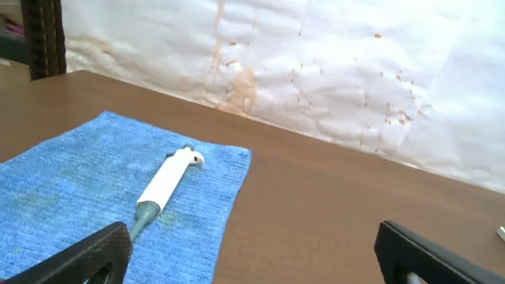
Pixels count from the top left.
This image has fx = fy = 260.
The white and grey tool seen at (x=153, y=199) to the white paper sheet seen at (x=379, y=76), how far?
About 20.0 inches
